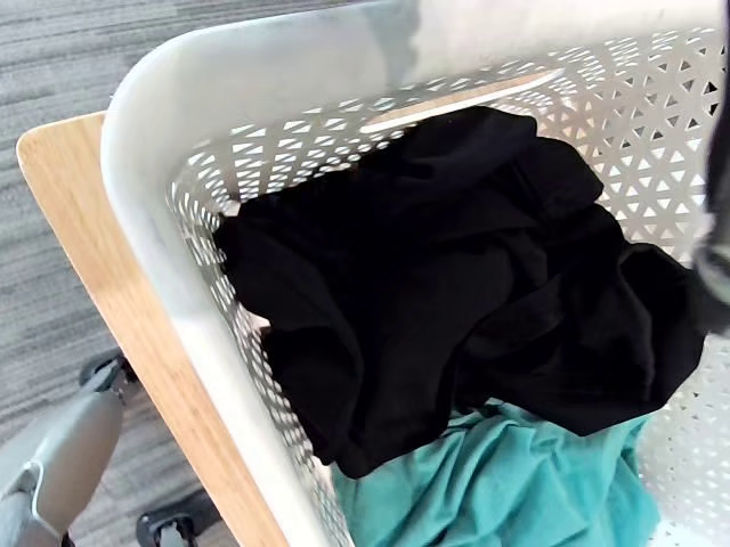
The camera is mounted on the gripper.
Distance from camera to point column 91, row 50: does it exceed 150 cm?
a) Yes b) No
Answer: b
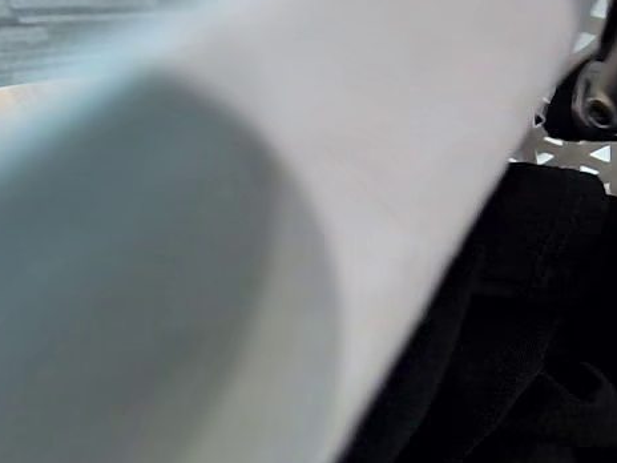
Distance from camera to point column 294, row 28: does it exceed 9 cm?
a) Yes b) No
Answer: b
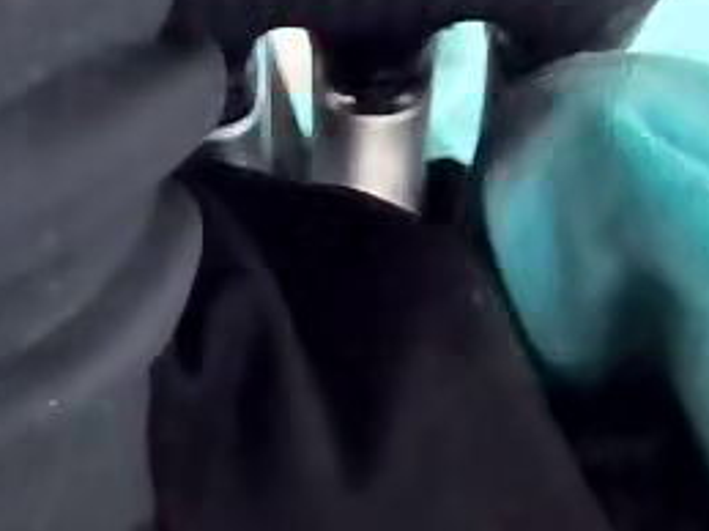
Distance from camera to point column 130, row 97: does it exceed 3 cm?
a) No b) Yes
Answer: b
